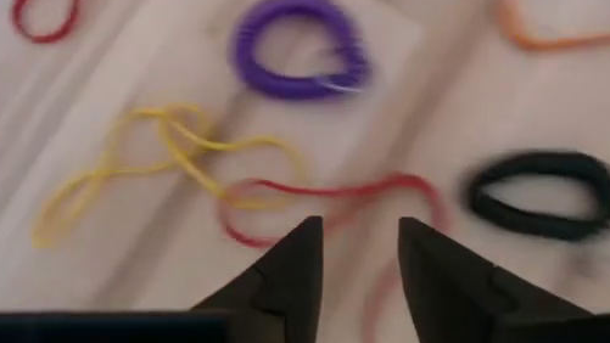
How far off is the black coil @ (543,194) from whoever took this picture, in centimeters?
Approx. 14.8 cm

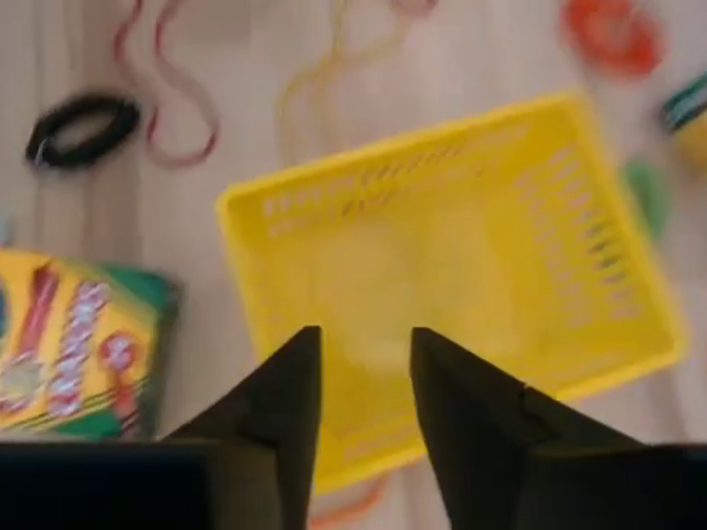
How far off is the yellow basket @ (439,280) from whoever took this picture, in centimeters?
Approx. 24.0 cm

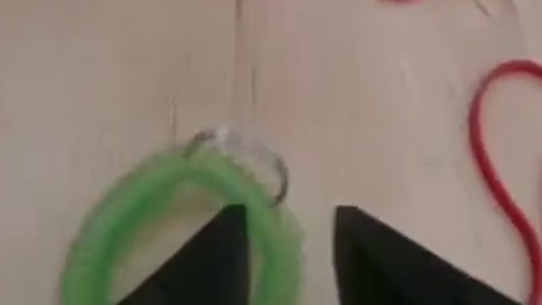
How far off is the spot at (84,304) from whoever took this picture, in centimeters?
Approx. 12.0 cm

